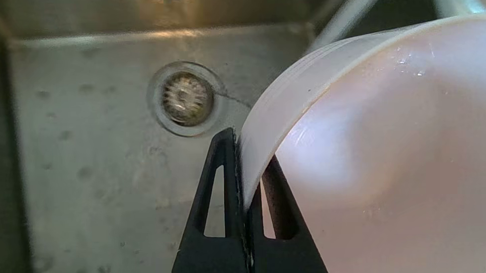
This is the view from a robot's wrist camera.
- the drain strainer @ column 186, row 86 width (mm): 114
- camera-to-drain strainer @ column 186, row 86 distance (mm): 492
